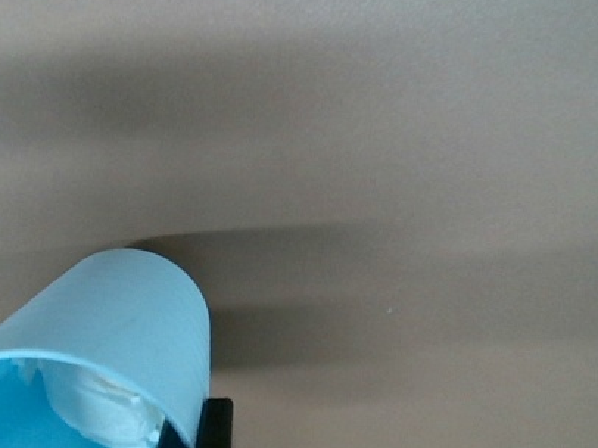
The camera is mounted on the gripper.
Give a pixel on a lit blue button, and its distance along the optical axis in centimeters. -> I can't spot any lit blue button.
